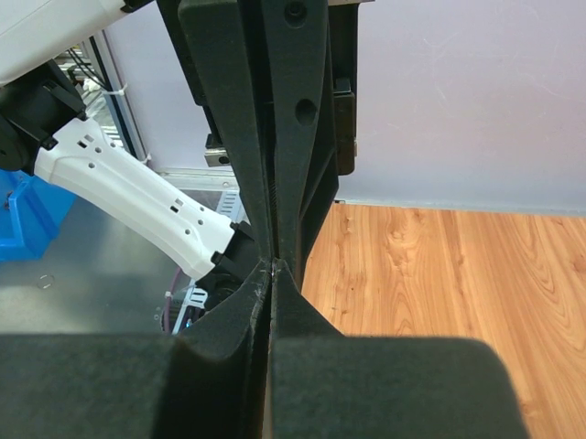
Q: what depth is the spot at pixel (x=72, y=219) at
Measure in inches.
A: 26.4 in from the camera.
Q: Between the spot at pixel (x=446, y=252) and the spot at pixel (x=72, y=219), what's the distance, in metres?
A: Around 0.618 m, point to point.
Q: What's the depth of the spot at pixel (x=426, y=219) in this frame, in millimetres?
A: The spot at pixel (x=426, y=219) sits about 654 mm away.
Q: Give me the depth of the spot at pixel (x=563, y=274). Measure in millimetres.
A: Somewhere near 566 mm.
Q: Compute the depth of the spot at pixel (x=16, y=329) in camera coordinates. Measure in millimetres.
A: 523 mm, roughly.
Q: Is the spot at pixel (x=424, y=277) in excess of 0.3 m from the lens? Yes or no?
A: Yes
